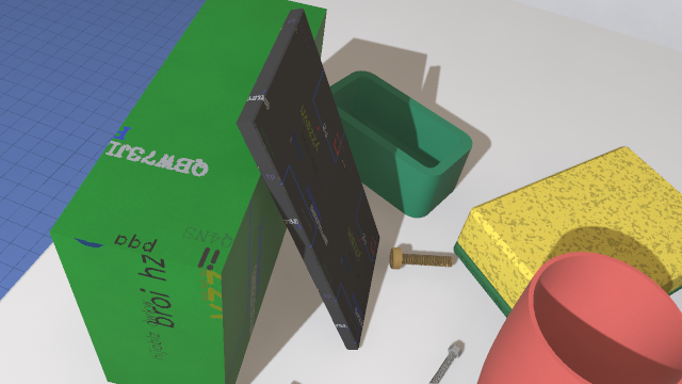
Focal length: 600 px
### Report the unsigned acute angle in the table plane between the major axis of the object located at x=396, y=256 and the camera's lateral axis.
1°

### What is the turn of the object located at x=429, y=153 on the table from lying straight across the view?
41°

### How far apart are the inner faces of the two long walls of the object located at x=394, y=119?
3 cm

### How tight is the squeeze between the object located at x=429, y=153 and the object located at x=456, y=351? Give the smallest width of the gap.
7 cm

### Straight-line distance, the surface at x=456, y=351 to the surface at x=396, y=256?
5 cm

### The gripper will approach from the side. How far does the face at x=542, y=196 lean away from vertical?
90°

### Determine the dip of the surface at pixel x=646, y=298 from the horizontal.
90°

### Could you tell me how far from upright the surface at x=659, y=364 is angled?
1°

